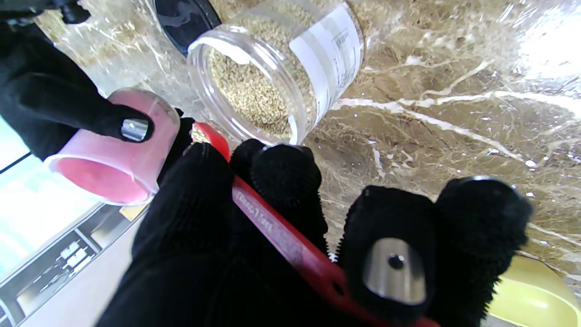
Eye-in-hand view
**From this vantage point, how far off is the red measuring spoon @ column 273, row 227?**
7.5cm

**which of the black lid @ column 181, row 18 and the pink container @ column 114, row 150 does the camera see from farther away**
The black lid

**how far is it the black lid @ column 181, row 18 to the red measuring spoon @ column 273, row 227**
26.9cm

